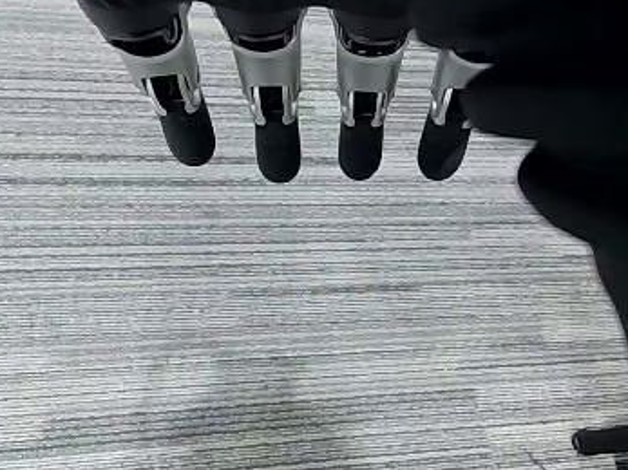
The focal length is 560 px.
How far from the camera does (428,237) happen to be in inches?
23.92

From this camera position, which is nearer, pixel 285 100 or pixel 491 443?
pixel 285 100

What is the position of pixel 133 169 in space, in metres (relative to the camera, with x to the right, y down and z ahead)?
(-0.186, -0.067, 0.588)

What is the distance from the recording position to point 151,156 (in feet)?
1.954

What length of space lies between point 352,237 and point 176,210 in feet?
0.600

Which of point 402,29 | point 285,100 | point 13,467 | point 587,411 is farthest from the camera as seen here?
point 587,411

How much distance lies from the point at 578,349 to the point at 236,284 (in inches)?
14.15

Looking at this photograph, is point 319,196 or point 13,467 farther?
point 319,196

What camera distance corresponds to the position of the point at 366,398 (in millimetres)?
537

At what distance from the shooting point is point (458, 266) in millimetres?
600

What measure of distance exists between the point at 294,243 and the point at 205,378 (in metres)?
0.162

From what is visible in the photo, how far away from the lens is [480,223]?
0.623 metres

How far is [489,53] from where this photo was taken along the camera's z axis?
0.064 meters

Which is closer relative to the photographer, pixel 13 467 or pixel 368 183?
pixel 13 467

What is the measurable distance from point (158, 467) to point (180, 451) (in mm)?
23

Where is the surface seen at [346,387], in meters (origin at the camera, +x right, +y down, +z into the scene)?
(0.031, 0.148, 0.538)

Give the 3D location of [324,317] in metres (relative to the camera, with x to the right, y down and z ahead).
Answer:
(0.011, 0.083, 0.560)

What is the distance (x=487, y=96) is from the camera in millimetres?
65

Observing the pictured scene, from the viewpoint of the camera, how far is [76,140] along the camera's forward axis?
59.1cm

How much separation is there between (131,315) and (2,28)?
34.9cm

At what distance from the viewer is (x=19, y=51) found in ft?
2.022

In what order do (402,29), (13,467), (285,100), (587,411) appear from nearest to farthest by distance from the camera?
(402,29) < (285,100) < (13,467) < (587,411)

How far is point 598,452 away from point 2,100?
2.237ft
